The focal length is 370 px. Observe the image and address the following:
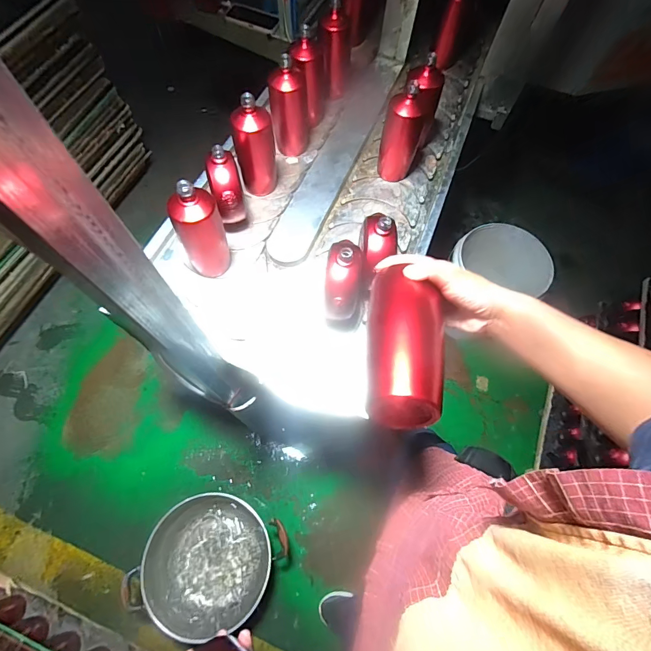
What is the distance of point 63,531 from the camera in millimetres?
1141

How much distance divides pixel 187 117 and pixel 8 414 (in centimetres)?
156.1

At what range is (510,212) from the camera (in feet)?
5.78

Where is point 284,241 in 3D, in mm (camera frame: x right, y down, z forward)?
(-87, -178, 782)

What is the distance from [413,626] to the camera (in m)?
0.23

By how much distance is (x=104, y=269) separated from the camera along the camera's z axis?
1.028 feet

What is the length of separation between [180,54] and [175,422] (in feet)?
5.62

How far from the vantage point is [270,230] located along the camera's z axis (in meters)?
0.79

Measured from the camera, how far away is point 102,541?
3.727ft

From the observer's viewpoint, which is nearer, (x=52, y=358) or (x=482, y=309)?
(x=482, y=309)

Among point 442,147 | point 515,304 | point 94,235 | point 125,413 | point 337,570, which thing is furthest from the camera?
point 125,413

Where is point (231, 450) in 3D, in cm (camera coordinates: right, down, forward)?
(-32.2, 43.0, 125.8)

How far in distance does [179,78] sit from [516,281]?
1816 millimetres

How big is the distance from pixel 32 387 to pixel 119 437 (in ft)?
1.27

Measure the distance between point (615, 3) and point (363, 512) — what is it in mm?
1616

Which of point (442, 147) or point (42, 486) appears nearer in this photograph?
point (442, 147)

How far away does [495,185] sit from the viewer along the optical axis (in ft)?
5.80

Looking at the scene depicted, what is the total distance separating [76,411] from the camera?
125.9 cm

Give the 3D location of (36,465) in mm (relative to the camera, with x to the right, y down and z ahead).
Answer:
(-937, 452, 1189)

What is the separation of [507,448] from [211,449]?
1061 mm

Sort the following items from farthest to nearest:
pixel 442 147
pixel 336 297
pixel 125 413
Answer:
pixel 125 413
pixel 442 147
pixel 336 297

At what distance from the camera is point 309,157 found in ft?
2.93
